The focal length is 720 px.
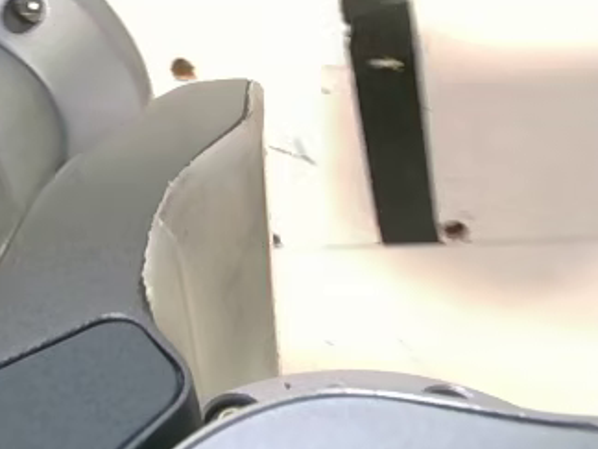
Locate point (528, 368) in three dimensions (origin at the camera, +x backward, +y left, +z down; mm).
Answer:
(-278, -85, 53)

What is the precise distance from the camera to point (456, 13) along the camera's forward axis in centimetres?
19.7

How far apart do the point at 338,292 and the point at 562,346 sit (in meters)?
0.082

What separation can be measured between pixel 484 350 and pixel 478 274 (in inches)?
1.47

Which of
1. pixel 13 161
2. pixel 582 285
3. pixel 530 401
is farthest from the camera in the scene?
pixel 530 401

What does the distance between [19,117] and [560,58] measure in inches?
5.95

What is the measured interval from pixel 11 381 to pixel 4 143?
13.3 centimetres

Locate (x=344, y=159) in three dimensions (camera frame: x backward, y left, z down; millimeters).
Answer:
(-232, -14, -21)

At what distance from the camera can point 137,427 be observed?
0.064 metres

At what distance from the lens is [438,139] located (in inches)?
8.78

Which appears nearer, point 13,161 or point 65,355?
point 65,355

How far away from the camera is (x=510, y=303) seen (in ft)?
0.851

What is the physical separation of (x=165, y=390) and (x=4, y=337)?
0.062 feet

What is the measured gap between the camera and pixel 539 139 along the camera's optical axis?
0.218m

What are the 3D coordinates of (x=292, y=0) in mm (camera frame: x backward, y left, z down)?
(-202, 2, -64)

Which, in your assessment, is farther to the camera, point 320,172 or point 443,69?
point 320,172

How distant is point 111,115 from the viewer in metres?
0.218

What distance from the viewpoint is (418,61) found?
0.682 ft

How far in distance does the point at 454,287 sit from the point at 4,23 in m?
0.171

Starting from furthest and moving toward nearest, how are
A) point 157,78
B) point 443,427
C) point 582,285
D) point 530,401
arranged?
point 530,401 → point 582,285 → point 157,78 → point 443,427

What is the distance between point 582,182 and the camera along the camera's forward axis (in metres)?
0.225

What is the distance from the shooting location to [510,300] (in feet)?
0.849

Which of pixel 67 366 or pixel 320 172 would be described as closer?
pixel 67 366
